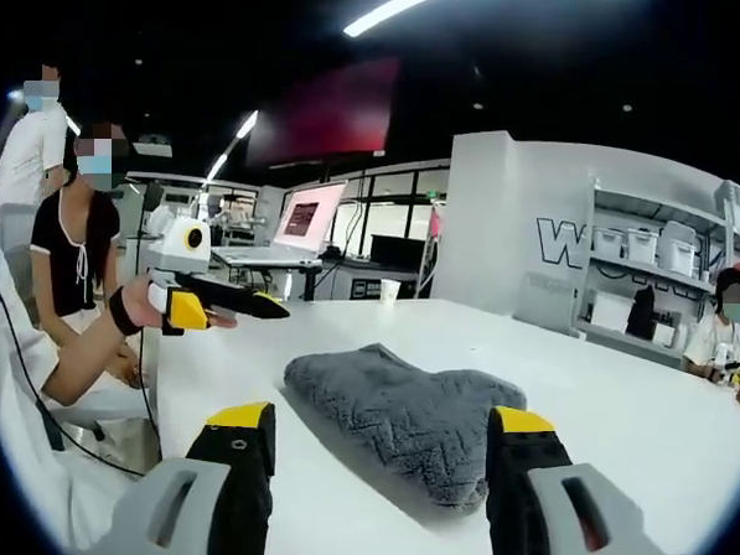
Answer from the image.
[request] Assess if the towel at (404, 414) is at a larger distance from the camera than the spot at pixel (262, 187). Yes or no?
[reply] no
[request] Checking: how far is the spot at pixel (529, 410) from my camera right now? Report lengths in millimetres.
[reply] 294
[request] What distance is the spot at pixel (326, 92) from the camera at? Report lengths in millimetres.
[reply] 670
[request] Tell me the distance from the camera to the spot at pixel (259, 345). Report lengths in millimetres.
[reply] 411
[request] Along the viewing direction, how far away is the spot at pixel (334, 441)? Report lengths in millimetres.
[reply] 216
